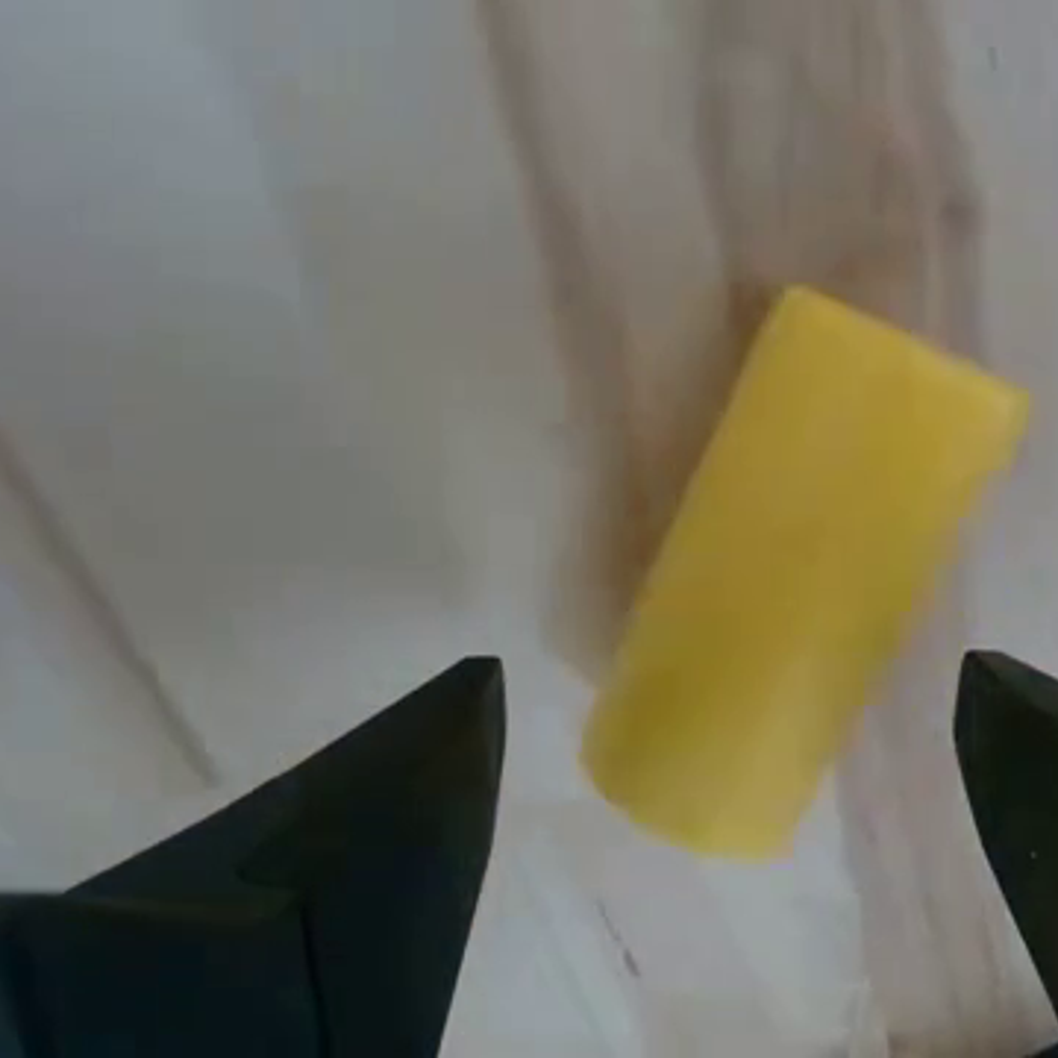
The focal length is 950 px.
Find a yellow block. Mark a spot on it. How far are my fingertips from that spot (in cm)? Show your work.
Where the fingertips would meet: pixel (735, 698), depth ≈ 10.9 cm
Yellow block: pixel (806, 559), depth ≈ 9.9 cm
Ahead = object depth - fingertip depth = 9.9 - 10.9 = -1.0 cm
Right of the fingertips ≈ 0.7 cm
Down from the fingertips ≈ -1.6 cm
Straight-line distance = √(ahead² + right² + down²) = √((-1.0)² + 0.7² + (-1.6)²) = 2.0 cm
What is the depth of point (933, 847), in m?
0.162
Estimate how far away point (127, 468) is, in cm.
10.1
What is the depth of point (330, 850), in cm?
6.2
